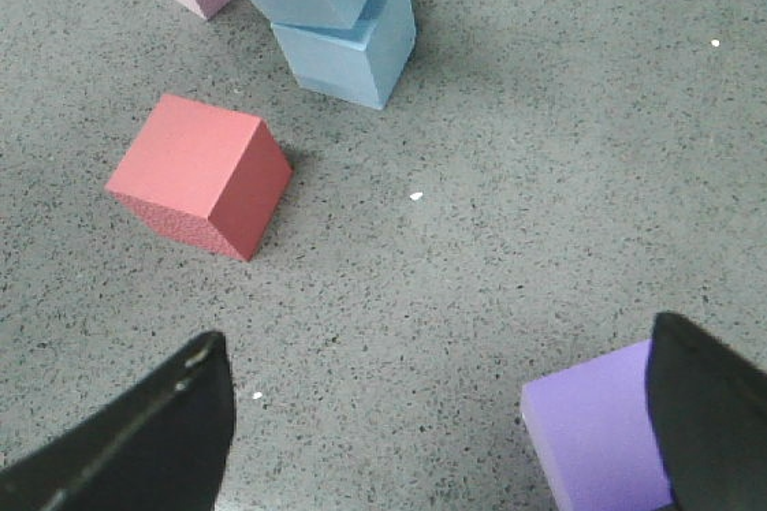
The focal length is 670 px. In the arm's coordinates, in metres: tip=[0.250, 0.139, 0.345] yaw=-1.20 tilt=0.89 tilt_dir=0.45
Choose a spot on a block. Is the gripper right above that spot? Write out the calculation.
Block: pixel (205, 171)
Where the gripper would land: (503, 506)
Offset right in the image ≈ -0.137 m
Offset up in the image ≈ 0.152 m
Image right, in the arm's axes = (cos(yaw), sin(yaw)) = (cos(-1.20), sin(-1.20)) = (0.362, -0.932)
Image up, in the arm's axes = (-sin(yaw), cos(yaw)) = (0.932, 0.362)
Move = offset right × image right + offset up × image up = -0.137 × (0.362, -0.932) + 0.152 × (0.932, 0.362) = (0.092, 0.183) m
Goal = tip + move = (0.250, 0.139) + (0.092, 0.183) = (0.342, 0.322) m
Distance to move = √(0.092² + 0.183²) = 0.205 m
Lined up (within 0.02 m)? 0.205 ≥ 0.02, so no
